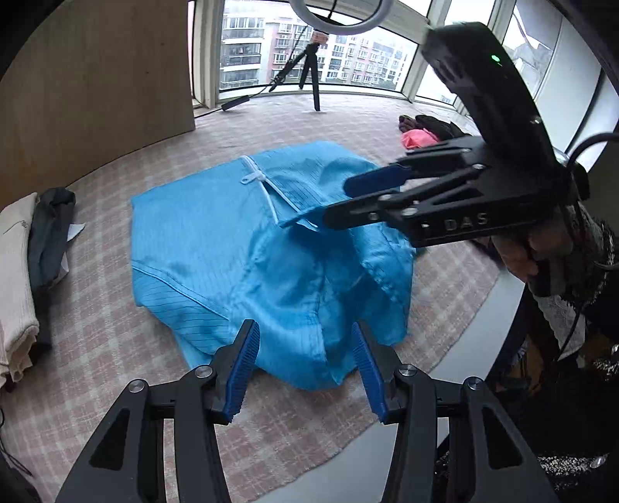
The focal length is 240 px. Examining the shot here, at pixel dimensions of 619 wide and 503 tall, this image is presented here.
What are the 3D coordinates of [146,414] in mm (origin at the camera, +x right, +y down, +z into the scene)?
(-52, 49, 51)

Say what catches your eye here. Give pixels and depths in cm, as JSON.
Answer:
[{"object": "black tripod", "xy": [315, 69], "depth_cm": 41.6}, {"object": "pink garment", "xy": [418, 137], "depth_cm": 44.8}, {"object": "blue jacket", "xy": [217, 240], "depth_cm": 21.1}]

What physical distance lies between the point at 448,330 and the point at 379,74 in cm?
93.3

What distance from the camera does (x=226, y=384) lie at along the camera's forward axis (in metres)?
0.072

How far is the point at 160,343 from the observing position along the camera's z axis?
18.4cm

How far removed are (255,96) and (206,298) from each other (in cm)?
57.4

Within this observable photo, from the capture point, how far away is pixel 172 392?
0.066 meters

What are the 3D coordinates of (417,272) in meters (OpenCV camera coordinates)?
(0.138, 0.014, 0.274)

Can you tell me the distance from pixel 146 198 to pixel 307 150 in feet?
0.707

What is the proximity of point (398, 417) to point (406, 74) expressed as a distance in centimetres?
113.3

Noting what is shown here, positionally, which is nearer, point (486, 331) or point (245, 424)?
point (245, 424)

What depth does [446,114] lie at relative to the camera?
0.854m

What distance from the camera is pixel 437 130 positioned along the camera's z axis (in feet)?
1.461

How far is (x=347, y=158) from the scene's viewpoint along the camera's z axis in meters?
0.283

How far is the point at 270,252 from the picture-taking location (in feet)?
0.642

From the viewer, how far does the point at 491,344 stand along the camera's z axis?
9.27 inches

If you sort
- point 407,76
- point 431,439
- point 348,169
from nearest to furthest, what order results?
point 431,439 → point 348,169 → point 407,76

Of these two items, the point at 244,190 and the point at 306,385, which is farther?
the point at 244,190
